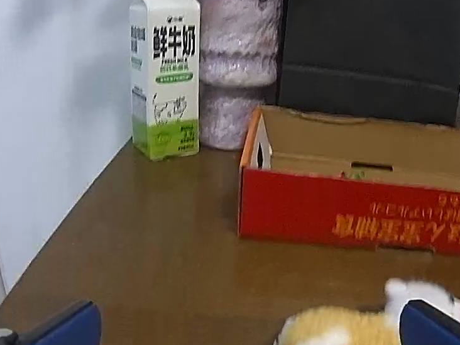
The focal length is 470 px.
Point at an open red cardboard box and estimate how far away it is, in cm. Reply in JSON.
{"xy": [392, 204], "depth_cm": 40.9}
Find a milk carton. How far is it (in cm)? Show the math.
Position in the image: (166, 72)
Edges: (130, 69), (199, 69)
Apparent size = 199 - 130 = 69 px
Actual size ≈ 9.1 cm
Distance from the camera = focal length · actual size / apparent size = 470 · 9.1 / 69 = 62.0 cm
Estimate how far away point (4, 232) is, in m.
0.876
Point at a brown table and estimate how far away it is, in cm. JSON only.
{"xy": [159, 248], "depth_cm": 41.4}
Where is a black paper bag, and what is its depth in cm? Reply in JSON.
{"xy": [376, 28], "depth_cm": 58.5}
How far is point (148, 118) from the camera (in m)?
0.582
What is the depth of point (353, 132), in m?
0.616
